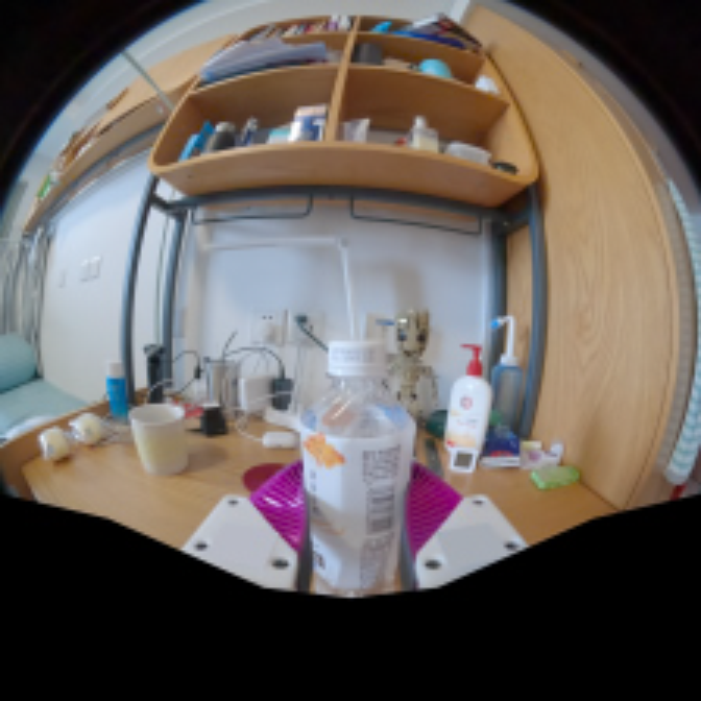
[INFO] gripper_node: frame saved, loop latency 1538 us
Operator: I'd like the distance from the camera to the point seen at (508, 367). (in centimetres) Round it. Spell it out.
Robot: Forty-seven centimetres.
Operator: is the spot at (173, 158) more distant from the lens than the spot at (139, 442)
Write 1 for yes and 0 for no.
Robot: 1
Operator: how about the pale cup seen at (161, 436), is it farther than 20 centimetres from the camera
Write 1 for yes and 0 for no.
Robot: 1
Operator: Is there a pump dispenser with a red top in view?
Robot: Yes, there's a white bottle with a red pump top on the right.
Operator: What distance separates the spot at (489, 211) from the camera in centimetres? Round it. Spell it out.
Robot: Forty-nine centimetres.
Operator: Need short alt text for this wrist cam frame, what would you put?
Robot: Gripper at a bottle on a cluttered desk
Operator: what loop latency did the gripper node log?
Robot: It logged a loop latency of 1538 us.
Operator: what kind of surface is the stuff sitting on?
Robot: A light wooden desk
